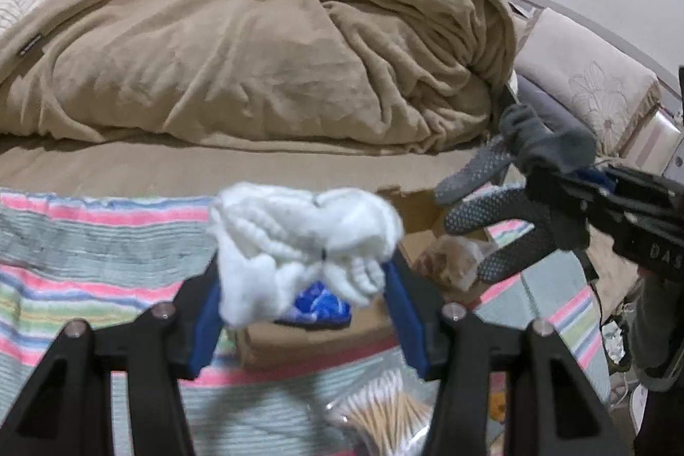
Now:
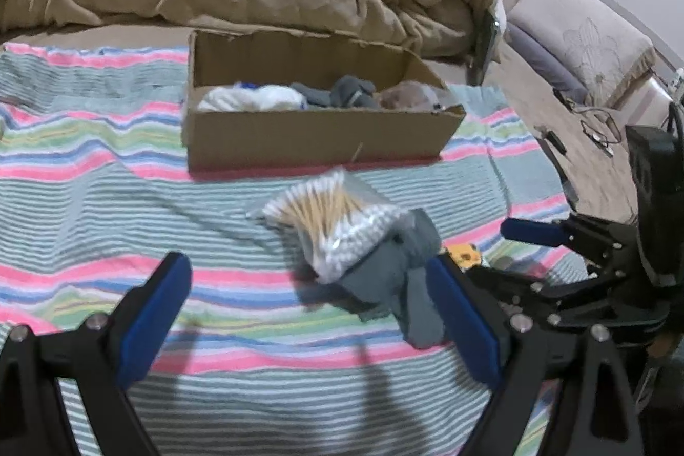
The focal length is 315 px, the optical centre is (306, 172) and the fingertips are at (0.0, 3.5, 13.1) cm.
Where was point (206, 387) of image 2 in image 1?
out of view
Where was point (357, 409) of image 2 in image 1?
out of view
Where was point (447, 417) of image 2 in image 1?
out of view
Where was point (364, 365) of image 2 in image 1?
out of view
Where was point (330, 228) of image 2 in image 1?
[395, 441]
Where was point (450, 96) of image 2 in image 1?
[495, 247]
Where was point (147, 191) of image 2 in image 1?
[205, 402]
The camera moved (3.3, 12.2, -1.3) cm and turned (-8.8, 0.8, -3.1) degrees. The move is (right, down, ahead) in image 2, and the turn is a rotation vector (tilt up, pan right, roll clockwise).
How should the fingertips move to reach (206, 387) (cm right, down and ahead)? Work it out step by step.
Same point in image 1: out of view, so can't triangulate
Estimated depth ~ 11.1 cm
Right of the camera ~ -4.4 cm
Down from the camera ~ 9.6 cm
From the fingertips = (right, down, depth) - fingertips = (-4.4, 9.6, 11.1) - (0.0, 3.5, 13.1) = (-4.4, 6.1, -2.0) cm
Would closing now pinch that exact spot? no
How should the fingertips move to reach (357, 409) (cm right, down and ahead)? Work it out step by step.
Same point in image 1: out of view, so can't triangulate
Estimated depth ~ 12.6 cm
Right of the camera ~ 2.6 cm
Down from the camera ~ 12.1 cm
From the fingertips = (right, down, depth) - fingertips = (2.6, 12.1, 12.6) - (0.0, 3.5, 13.1) = (2.6, 8.6, -0.5) cm
Would closing now pinch that exact spot? no
